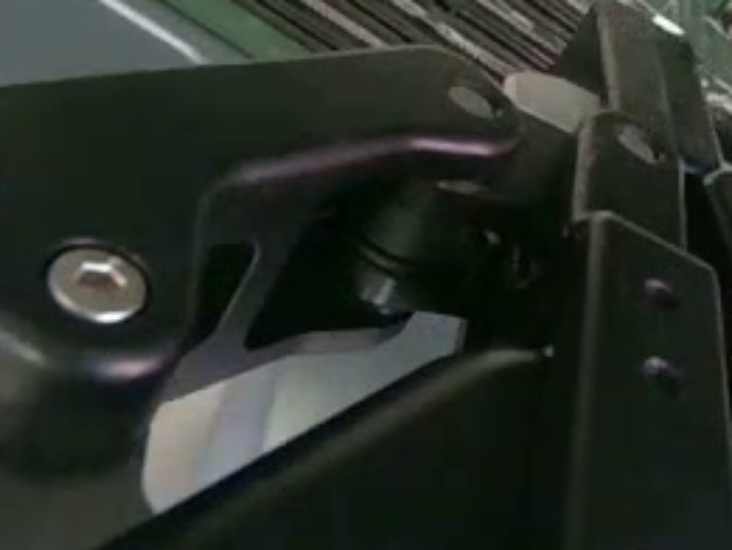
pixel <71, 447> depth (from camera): 0.074 meters
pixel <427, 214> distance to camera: 0.108 meters
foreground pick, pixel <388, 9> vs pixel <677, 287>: Pixel <677, 287>
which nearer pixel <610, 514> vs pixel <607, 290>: Pixel <610, 514>
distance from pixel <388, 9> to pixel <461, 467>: 0.151 meters
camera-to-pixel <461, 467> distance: 0.078 meters
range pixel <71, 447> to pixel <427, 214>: 0.044 meters
